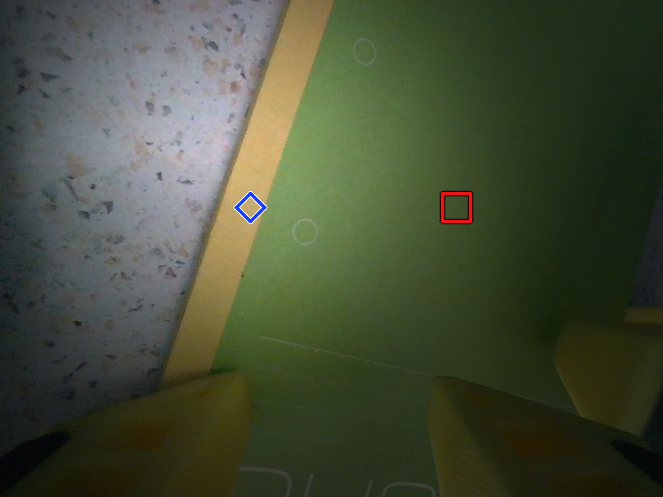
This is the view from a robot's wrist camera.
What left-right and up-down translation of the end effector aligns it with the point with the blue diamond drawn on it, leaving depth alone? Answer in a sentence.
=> That's 2.0cm left and 3.9cm up.
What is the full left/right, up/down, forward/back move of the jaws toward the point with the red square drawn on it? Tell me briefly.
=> 3.4cm right, 3.1cm up and 4.1cm forward, relative to the hand.
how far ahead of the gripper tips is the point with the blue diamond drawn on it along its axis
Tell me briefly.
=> 1.8cm forward.
